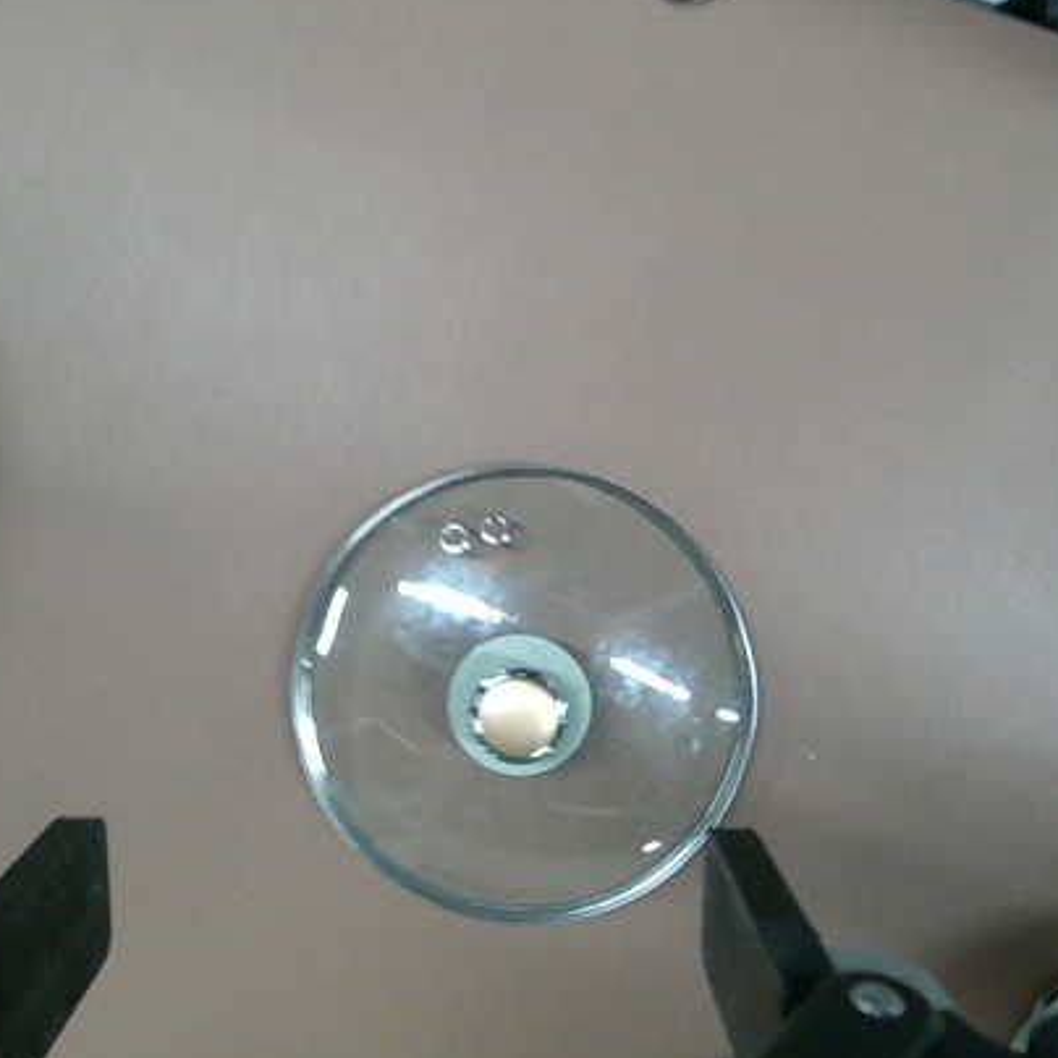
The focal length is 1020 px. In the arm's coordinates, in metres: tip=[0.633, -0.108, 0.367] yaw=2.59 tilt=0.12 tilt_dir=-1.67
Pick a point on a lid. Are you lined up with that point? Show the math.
Lid: at (525, 663)
Where the gripper would land: (492, 630)
Offset right in the image ≈ 0.017 m
Offset up in the image ≈ -0.013 m
Image right, in the arm's axes = (cos(yaw), sin(yaw)) = (cos(2.59), sin(2.59)) = (-0.852, 0.524)
Image up, in the arm's axes = (-sin(yaw), cos(yaw)) = (-0.524, -0.852)
Move = offset right × image right + offset up × image up = 0.017 × (-0.852, 0.524) + (-0.013) × (-0.524, -0.852) = (-0.008, 0.020) m
Goal = tip + move = (0.633, -0.108) + (-0.008, 0.020) = (0.625, -0.088) m
Length of the move = √((-0.008)² + 0.020²) = 0.022 m
Lined up (within 0.02 m)? 0.022 ≥ 0.02, so no
